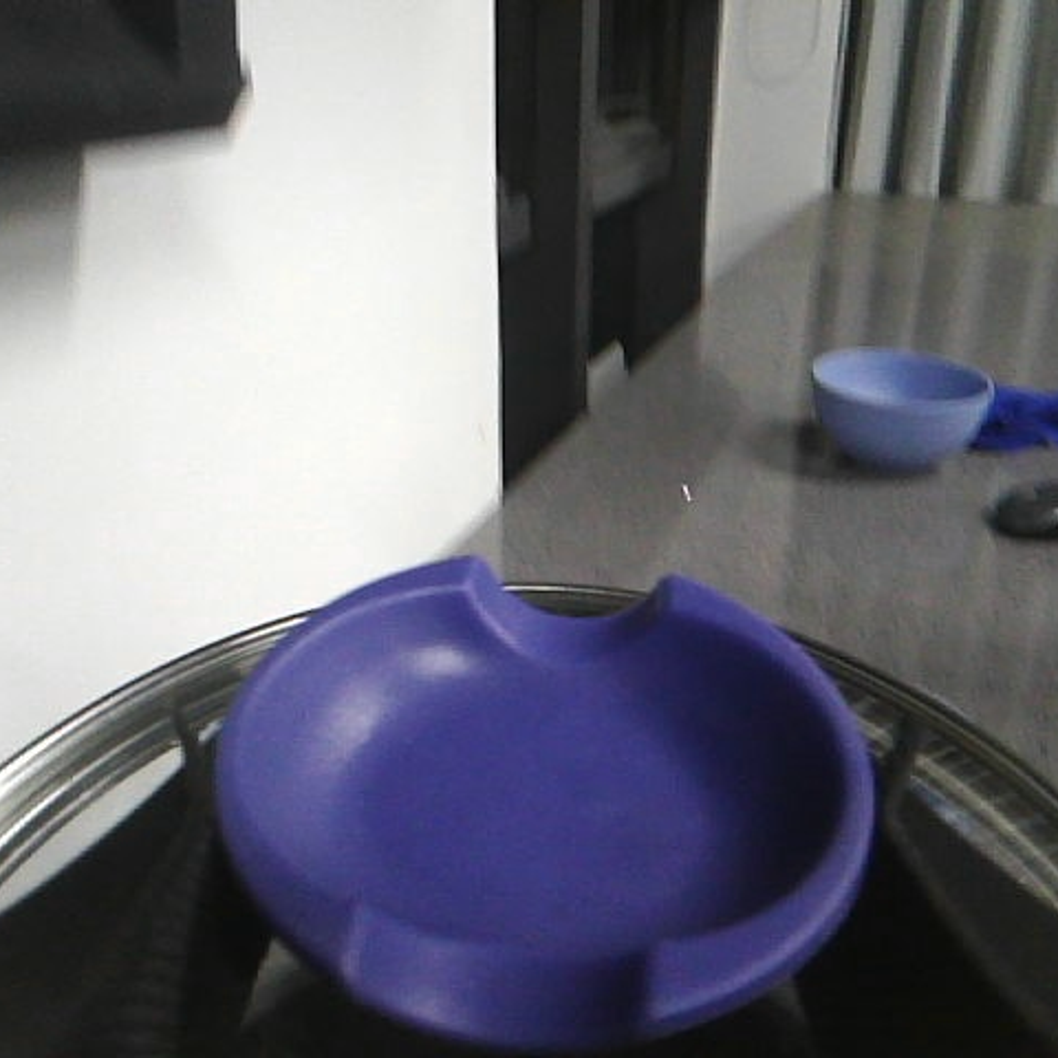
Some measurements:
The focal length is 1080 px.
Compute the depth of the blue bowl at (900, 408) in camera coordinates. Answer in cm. It's 87 cm away.
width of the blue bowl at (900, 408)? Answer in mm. Looks like 134 mm.
